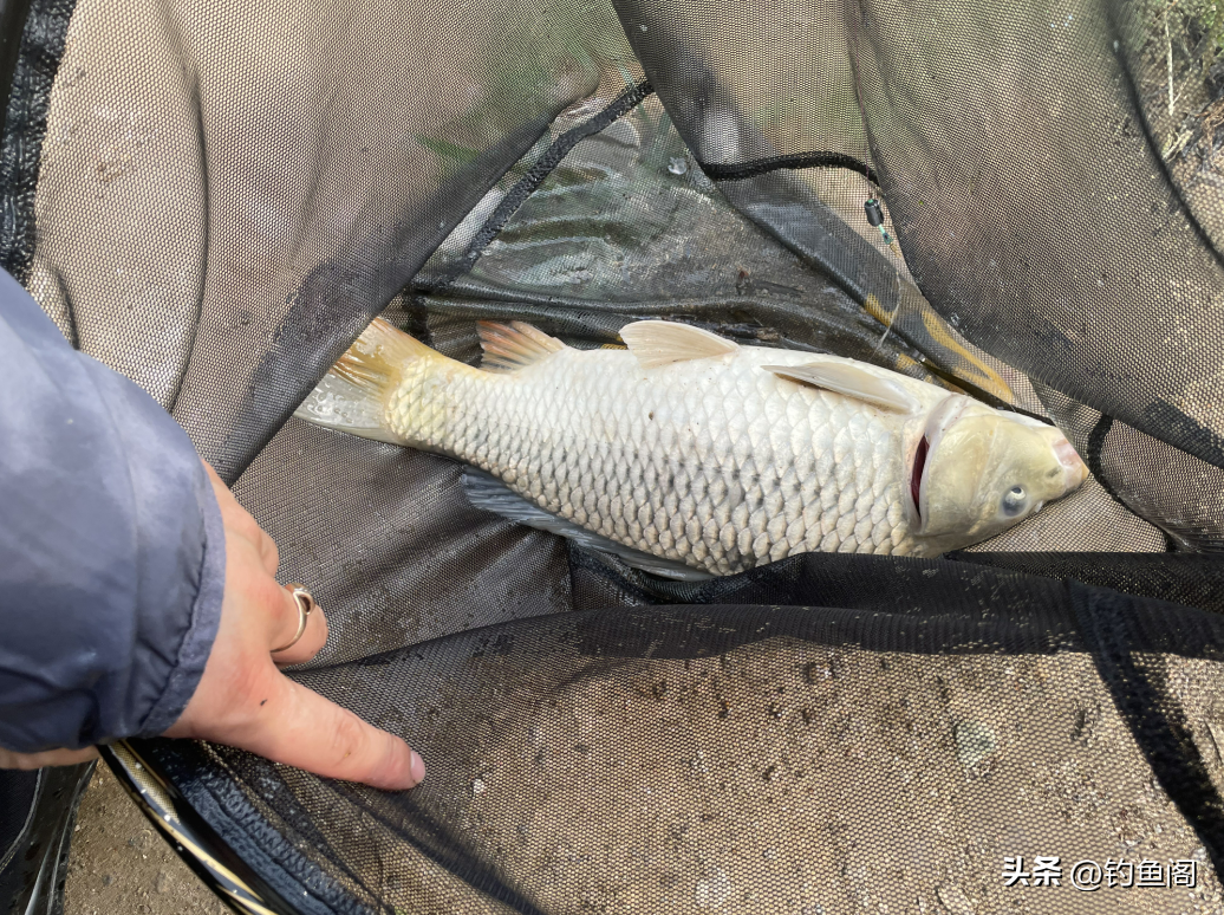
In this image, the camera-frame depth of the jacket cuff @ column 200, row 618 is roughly 32.8cm.
